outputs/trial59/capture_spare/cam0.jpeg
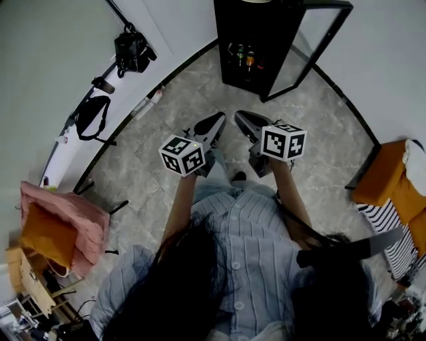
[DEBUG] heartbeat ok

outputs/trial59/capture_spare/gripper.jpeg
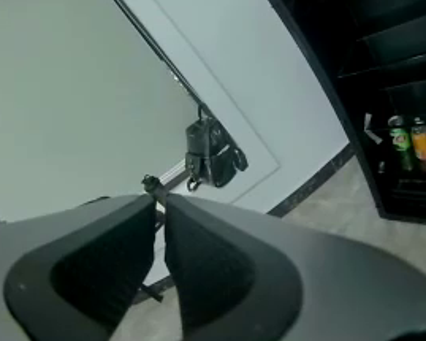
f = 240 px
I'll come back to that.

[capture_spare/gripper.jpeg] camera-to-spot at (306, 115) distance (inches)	45.1
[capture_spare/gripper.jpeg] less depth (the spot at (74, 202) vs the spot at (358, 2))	spot at (358, 2)
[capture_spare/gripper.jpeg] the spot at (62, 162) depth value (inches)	45.5
